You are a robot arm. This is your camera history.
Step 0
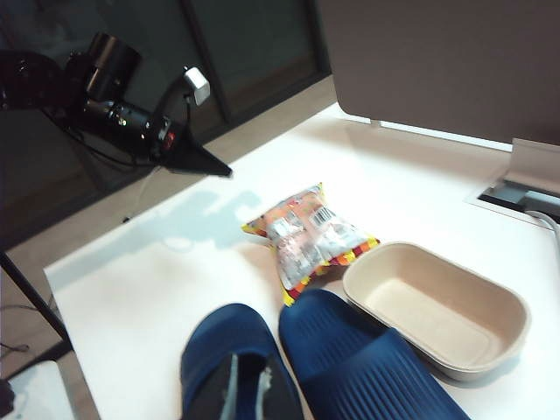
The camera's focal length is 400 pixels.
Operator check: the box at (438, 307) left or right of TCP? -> right
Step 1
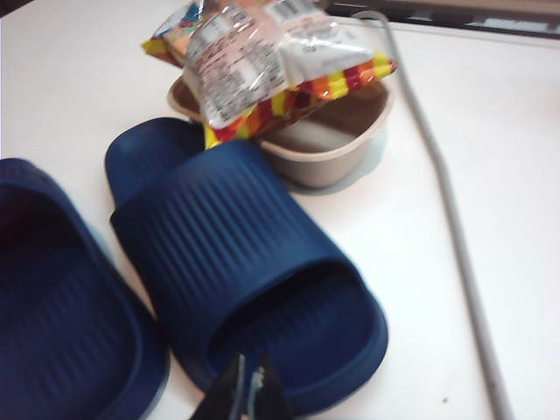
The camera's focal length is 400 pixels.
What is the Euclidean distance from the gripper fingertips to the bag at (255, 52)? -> roughly 20.9 centimetres
